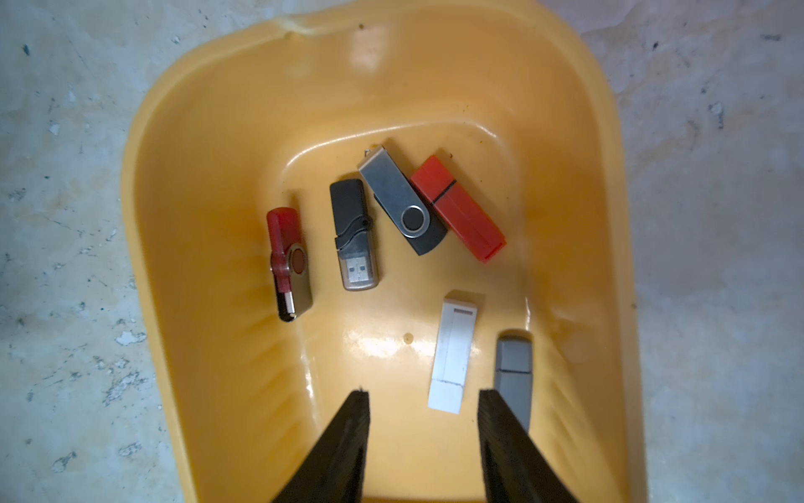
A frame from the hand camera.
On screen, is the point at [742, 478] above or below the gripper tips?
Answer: below
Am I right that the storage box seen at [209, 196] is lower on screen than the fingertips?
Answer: no
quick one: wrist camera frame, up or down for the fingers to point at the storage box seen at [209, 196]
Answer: up
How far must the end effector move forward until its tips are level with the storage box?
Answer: 5.3 centimeters
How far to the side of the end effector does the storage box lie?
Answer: left: 8.8 centimeters
